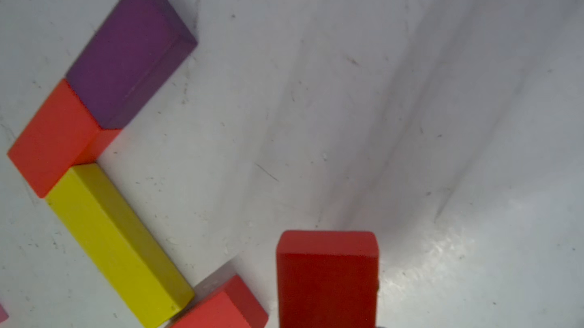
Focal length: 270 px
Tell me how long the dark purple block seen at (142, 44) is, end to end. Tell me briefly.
around 6.1 cm
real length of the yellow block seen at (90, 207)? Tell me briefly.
I'd guess 8.9 cm.
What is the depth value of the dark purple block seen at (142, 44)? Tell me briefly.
That's 11.9 cm.
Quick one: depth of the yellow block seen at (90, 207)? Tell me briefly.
Depth: 14.3 cm.
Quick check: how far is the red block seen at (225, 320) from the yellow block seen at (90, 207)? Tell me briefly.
roughly 9.0 cm
